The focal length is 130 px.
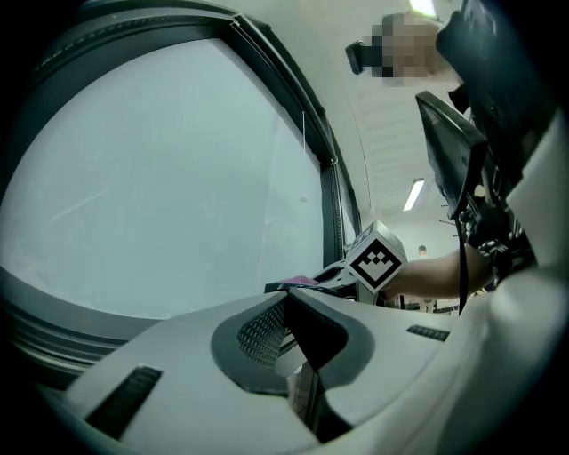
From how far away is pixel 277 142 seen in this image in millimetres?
378

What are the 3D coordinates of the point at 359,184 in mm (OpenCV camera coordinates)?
(1247, -730, 2038)

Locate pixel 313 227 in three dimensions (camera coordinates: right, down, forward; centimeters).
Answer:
(10.8, 0.1, 51.2)

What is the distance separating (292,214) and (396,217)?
11.392 ft

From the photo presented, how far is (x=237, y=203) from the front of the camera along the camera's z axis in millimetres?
230

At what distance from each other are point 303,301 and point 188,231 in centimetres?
16.3

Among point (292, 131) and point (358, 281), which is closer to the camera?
point (358, 281)

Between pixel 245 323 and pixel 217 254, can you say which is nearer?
pixel 245 323

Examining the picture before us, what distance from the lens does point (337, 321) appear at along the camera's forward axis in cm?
6.1

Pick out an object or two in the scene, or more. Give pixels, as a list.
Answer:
- cloth (298, 282)

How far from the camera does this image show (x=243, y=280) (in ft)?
0.707

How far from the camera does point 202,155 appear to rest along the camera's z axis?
17.8 cm

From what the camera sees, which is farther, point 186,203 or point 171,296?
point 186,203

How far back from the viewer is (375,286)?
159mm

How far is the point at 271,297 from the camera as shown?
9.4cm

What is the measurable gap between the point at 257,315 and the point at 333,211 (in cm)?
60.9

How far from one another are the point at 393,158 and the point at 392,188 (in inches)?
30.88

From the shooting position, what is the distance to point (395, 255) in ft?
0.472
